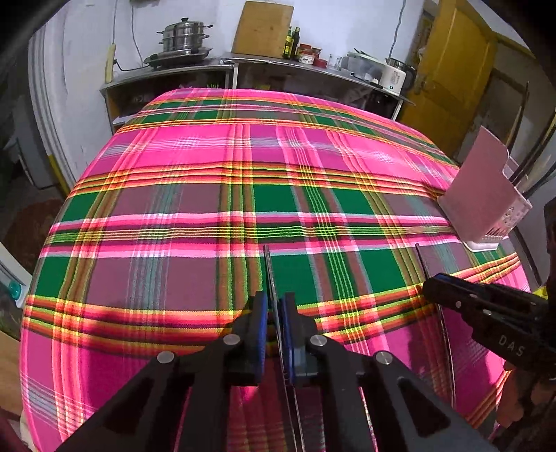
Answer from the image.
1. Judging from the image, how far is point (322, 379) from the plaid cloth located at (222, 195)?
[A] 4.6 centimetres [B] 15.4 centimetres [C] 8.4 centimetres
B
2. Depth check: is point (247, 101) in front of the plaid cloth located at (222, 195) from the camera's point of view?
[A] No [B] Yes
A
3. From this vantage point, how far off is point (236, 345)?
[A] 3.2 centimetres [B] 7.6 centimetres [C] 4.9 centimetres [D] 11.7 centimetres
B
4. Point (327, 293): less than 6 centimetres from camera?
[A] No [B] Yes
A
